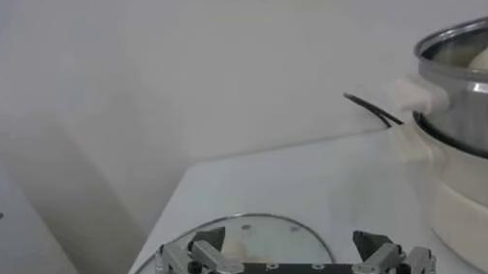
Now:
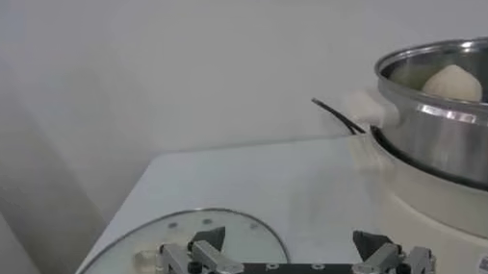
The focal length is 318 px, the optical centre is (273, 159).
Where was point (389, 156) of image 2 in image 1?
[438, 144]
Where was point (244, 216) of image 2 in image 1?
[285, 220]
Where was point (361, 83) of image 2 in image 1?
[395, 74]
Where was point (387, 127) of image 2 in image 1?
[435, 112]
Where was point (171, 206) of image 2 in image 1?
[210, 213]
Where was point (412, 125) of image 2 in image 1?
[463, 107]
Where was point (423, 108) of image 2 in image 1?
[475, 87]
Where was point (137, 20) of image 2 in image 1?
[164, 33]
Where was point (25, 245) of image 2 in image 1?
[76, 259]
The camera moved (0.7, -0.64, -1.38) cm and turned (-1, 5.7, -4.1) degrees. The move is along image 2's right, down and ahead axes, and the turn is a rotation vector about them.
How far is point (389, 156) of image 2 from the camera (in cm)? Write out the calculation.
Match in image 1: (438, 144)
Lens distortion: small
Without the rotation = (438, 144) rotated by (1, -5.7, 4.1) degrees = (401, 149)
Disparity in x = 401 − 389 = 12 px
Pixels from centre = 401 − 273 = 128 px
Depth = (focal length × move right − pixels from centre × move ahead) ÷ disparity = (318 × 0.7 − 128 × (-1.38)) ÷ 12 = (222.6 − (-176.64)) ÷ 12 = 399.24 ÷ 12 = 33.3 cm
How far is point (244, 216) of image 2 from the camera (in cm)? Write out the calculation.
Match in image 1: (285, 220)
Lens distortion: small
Without the rotation = (285, 220) rotated by (1, -5.7, 4.1) degrees = (249, 214)
Disparity in x = 249 − 244 = 5 px, too small to triangulate
Depth ≈ 50.9 cm
